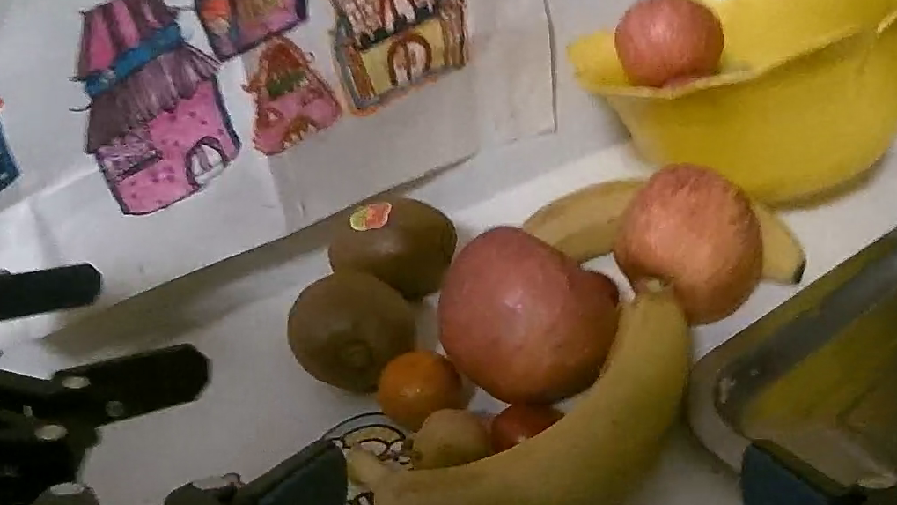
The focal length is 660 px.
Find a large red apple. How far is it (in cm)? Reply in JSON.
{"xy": [525, 326], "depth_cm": 22.6}
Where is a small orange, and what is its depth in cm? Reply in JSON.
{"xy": [421, 388], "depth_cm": 25.0}
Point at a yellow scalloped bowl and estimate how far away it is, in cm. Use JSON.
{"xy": [784, 132], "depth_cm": 28.8}
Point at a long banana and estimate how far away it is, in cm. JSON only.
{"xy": [538, 493], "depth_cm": 19.5}
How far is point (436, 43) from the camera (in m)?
0.35
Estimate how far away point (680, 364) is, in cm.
23.6
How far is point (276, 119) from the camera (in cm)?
30.9
